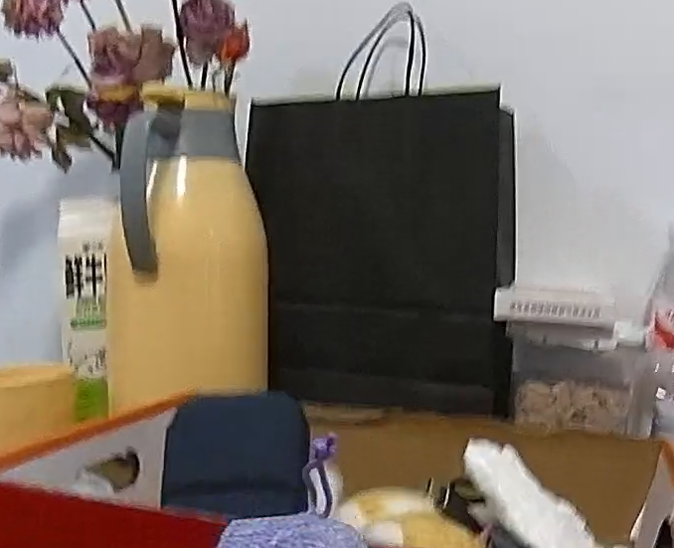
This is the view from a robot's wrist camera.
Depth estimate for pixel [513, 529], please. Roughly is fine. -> Looks like 0.27m.
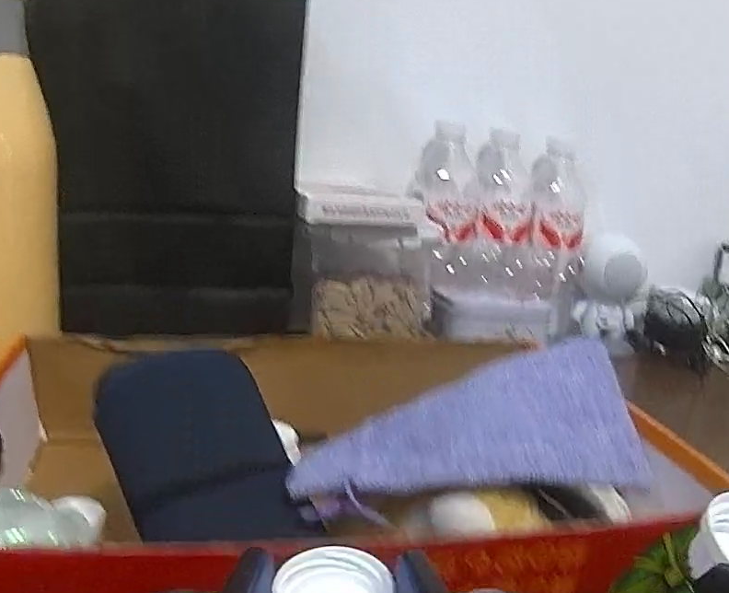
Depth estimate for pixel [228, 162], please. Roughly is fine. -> Looks like 0.55m.
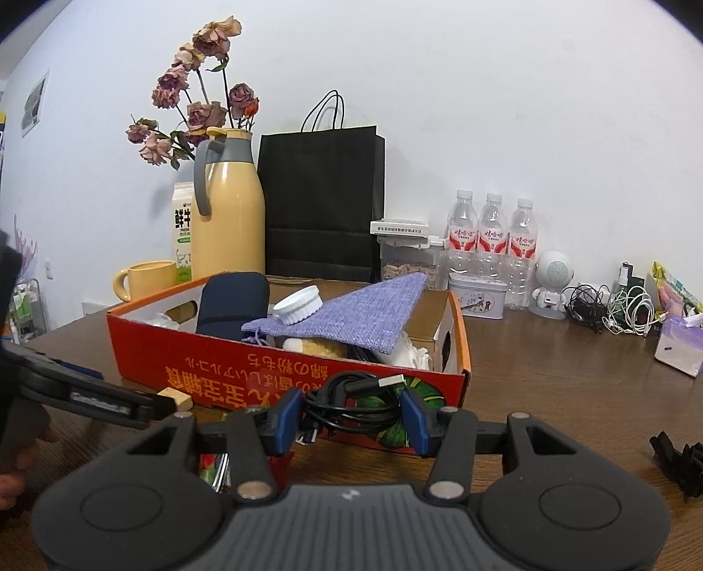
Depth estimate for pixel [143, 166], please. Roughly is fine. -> Looks like 0.78m.
